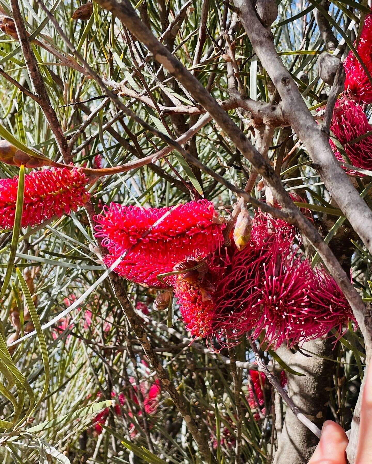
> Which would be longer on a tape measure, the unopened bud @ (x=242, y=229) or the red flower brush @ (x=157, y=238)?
The red flower brush.
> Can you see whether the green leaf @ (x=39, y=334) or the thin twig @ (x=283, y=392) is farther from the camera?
The thin twig.
